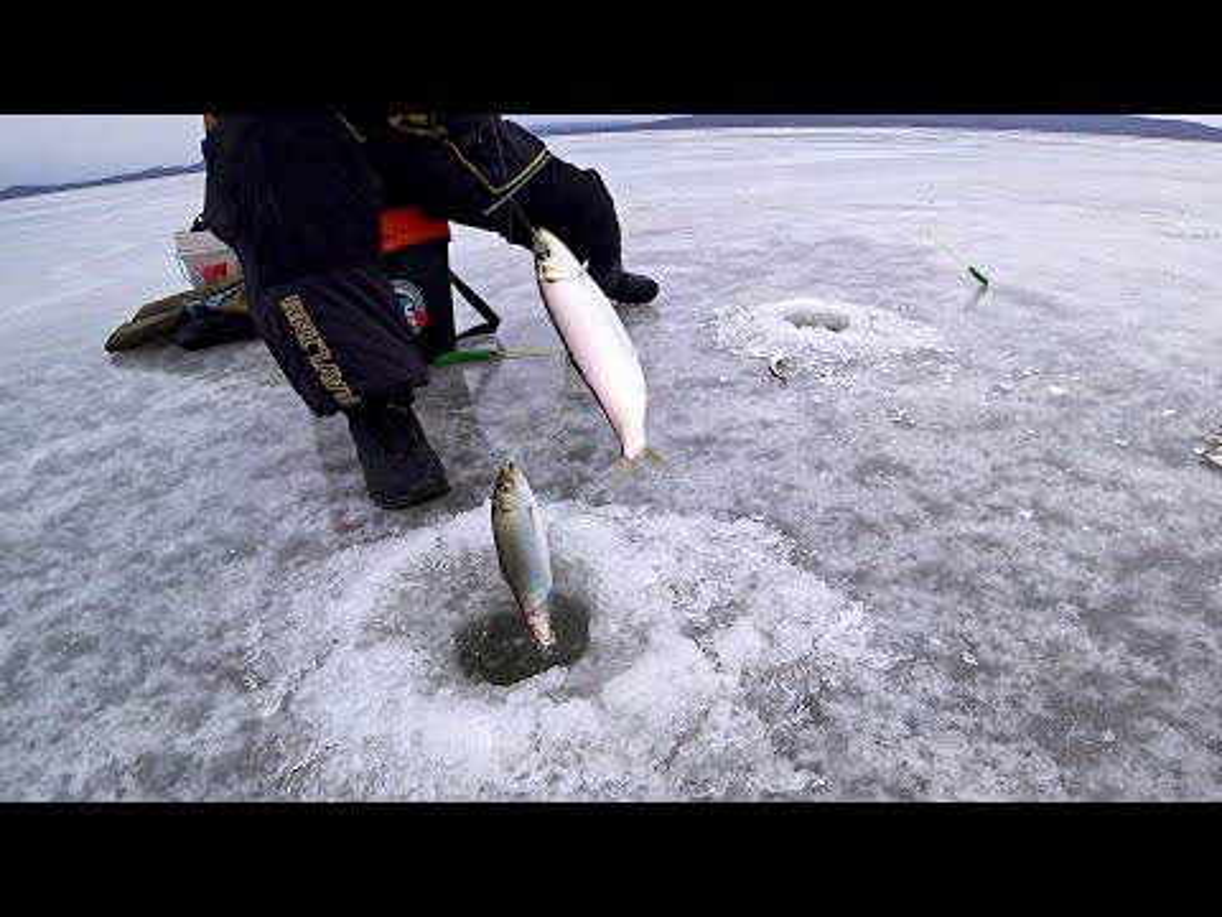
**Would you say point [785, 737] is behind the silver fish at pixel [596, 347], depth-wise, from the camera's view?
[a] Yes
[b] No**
[b]

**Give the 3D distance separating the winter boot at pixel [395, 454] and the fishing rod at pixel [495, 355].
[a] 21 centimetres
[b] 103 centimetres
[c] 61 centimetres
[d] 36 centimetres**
[c]

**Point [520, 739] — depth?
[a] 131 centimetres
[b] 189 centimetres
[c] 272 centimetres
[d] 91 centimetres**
[d]

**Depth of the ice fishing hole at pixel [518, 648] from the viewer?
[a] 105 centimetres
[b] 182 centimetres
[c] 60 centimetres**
[a]

